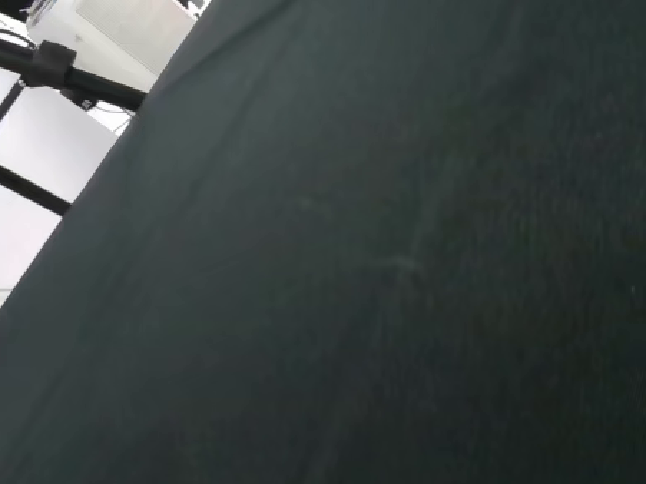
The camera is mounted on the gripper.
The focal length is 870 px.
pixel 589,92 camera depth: 24.3 centimetres
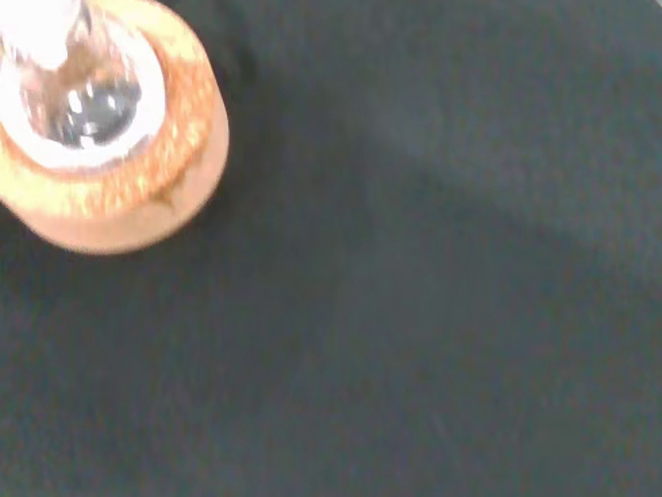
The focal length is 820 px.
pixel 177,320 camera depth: 39.5 centimetres
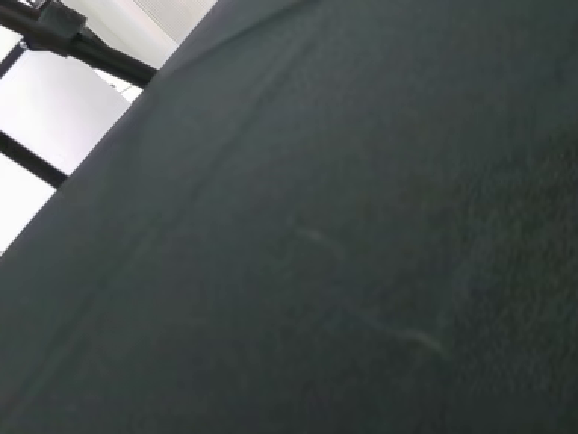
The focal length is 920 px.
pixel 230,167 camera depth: 44.8 centimetres
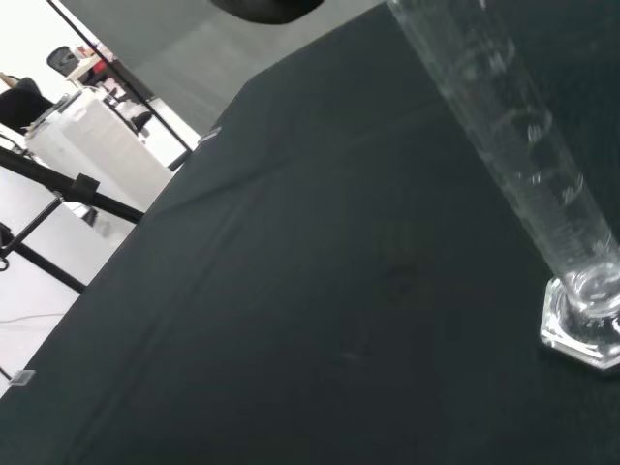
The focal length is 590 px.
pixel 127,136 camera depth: 309.0 centimetres
